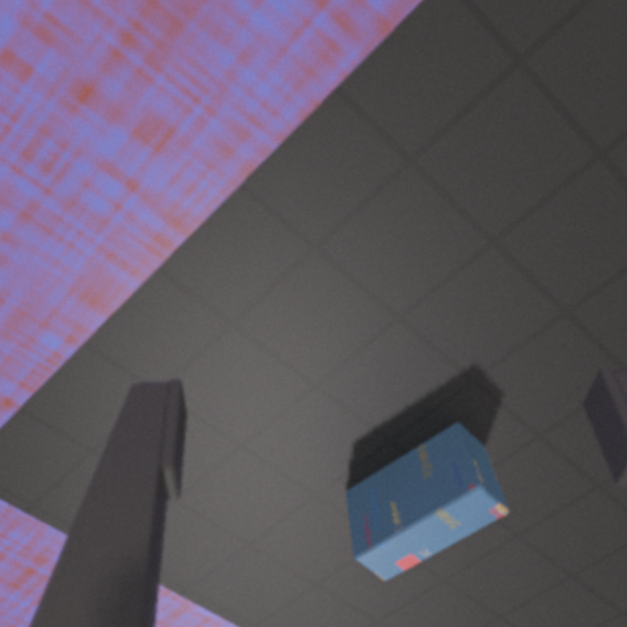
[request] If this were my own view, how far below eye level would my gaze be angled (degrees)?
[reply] Around 56°.
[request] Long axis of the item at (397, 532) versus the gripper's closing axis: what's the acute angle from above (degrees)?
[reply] Around 41°.
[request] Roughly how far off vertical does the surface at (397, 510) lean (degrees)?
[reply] Around 0°.
